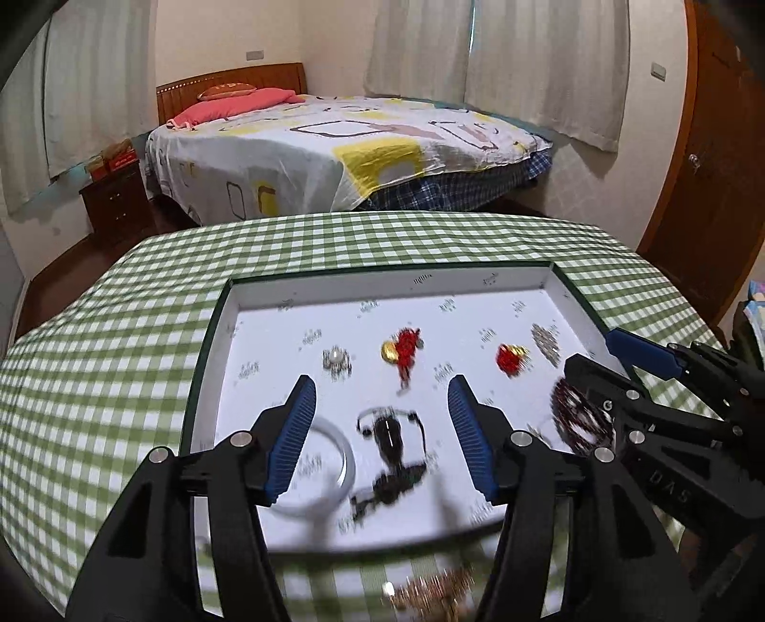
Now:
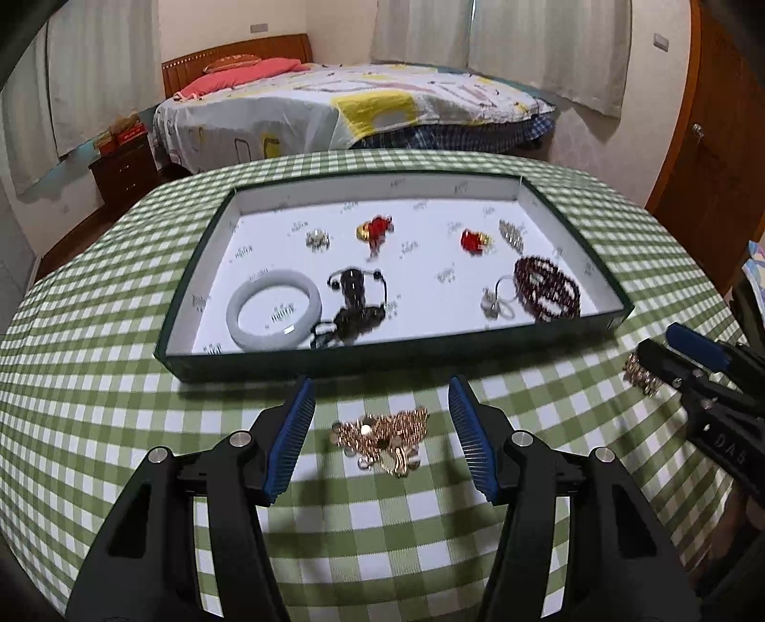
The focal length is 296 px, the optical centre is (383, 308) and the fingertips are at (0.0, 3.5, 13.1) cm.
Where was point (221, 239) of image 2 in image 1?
[220, 352]
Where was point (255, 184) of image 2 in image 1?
[255, 275]
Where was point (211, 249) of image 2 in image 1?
[210, 369]
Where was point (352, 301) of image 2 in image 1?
[392, 462]
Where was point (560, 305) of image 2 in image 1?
[596, 432]
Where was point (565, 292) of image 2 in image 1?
[601, 415]
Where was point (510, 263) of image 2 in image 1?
[548, 382]
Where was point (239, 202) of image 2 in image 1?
[237, 296]
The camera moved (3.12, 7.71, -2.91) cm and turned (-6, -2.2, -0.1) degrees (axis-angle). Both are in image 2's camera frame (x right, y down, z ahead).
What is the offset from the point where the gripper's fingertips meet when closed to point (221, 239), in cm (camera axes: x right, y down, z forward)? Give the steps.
Match in image 1: (220, 352)
Lens distortion: too large to triangulate
Depth ≈ 24.0 cm
Right of the camera ≈ -15.0 cm
Down from the camera ≈ -6.4 cm
From the fingertips = (right, down, depth) − fingertips = (-15.0, -6.4, 24.0) − (0.0, 3.5, 13.1) = (-15.0, -9.9, 10.9) cm
Between the fingers? no
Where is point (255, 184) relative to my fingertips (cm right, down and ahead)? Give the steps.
Match in image 1: (255, 275)
Lens distortion: too large to triangulate
Depth ≈ 26.9 cm
Right of the camera ≈ -13.4 cm
Down from the camera ≈ -13.0 cm
From the fingertips = (right, down, depth) − fingertips = (-13.4, -13.0, 26.9) − (0.0, 3.5, 13.1) = (-13.4, -16.5, 13.8) cm
Between the fingers? no
